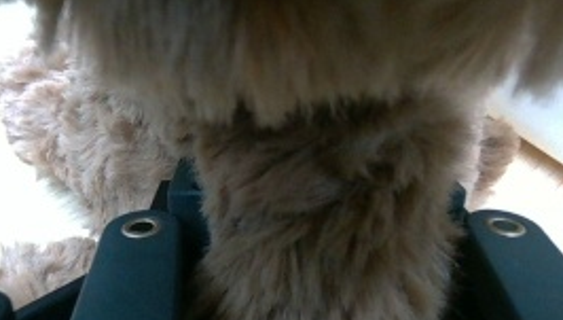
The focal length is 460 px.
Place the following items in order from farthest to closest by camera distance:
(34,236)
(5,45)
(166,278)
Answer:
(5,45)
(34,236)
(166,278)

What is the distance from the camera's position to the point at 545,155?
0.207 meters

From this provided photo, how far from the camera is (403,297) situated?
0.225 feet

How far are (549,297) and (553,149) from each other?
166 millimetres

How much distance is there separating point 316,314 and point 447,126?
0.121ft

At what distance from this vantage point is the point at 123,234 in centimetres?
7.4

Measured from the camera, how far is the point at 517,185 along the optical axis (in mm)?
196

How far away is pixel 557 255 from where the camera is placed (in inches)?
2.80

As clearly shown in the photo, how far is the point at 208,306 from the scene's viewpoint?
0.227ft

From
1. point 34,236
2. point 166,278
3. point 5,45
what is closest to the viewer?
point 166,278

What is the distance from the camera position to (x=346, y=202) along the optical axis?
7.2 cm

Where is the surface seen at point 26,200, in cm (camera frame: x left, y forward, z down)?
(11.4, 20.1, 1.8)

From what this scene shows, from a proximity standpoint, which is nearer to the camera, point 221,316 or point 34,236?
point 221,316

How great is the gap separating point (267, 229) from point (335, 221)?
11 mm

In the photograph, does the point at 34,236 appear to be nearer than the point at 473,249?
No

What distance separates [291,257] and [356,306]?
1.2 cm

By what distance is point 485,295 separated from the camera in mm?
67

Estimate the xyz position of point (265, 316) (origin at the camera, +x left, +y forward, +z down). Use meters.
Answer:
(0.002, 0.067, 0.023)

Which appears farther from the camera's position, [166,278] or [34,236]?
[34,236]

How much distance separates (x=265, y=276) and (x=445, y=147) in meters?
0.036

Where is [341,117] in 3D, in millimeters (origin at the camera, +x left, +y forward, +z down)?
(-10, 74, -7)

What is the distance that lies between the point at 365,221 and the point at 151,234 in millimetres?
34

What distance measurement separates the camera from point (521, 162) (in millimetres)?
204
